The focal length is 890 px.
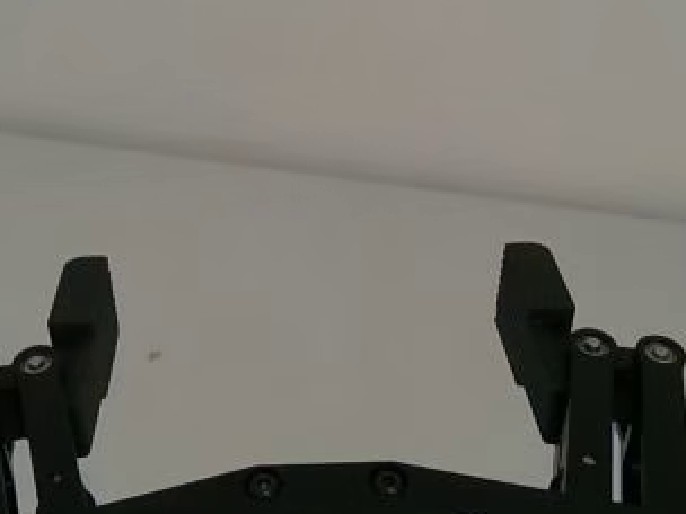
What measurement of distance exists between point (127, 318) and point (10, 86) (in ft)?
0.582

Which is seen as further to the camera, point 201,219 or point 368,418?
point 201,219

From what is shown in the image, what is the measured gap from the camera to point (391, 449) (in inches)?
12.43

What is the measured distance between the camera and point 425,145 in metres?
0.447

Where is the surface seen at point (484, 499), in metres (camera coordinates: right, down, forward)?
(0.018, 0.031, 0.119)

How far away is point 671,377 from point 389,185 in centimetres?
31.1

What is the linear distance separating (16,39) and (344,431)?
268 mm

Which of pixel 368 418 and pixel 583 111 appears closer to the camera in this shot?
pixel 368 418

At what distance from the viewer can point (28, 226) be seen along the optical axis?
1.304 feet

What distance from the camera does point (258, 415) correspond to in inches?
12.65

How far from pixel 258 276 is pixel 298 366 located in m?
0.058

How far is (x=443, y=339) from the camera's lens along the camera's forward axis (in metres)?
0.364

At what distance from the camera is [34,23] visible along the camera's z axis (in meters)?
0.430

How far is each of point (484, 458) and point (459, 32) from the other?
0.197 meters

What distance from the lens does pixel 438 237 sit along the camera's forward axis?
1.378 ft

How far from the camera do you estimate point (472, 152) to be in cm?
44.6

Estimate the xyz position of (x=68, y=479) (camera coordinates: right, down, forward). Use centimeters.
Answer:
(-4.0, 3.2, 12.9)

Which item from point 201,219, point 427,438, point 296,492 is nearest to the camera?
point 296,492

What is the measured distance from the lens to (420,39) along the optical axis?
1.358ft

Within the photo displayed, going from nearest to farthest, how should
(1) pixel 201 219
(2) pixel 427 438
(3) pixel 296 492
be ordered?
(3) pixel 296 492, (2) pixel 427 438, (1) pixel 201 219

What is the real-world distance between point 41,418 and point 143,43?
325 millimetres

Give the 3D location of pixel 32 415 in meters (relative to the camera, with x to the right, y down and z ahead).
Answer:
(-0.049, 0.025, 0.140)

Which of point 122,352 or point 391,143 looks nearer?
point 122,352
